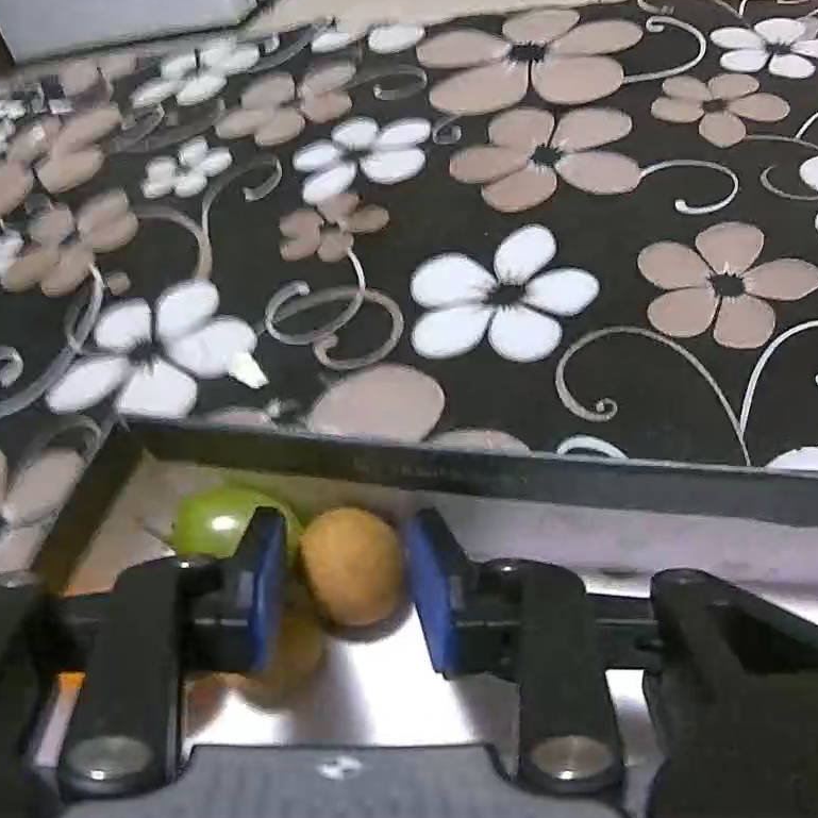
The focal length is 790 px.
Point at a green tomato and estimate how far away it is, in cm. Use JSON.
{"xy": [217, 517], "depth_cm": 17.4}
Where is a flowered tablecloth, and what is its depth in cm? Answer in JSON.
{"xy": [543, 279], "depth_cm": 23.6}
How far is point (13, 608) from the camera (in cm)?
7.9
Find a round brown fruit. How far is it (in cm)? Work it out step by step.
Position in the image: (353, 567)
Edges: (352, 507), (352, 627)
Span in the image = 627 - 507 = 120 px
Physical span ≈ 2.6 cm
Distance from the camera = focal length * physical span / span in the image = 790 * 2.6 / 120 = 17.1 cm
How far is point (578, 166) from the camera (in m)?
0.270
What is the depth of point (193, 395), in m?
0.246
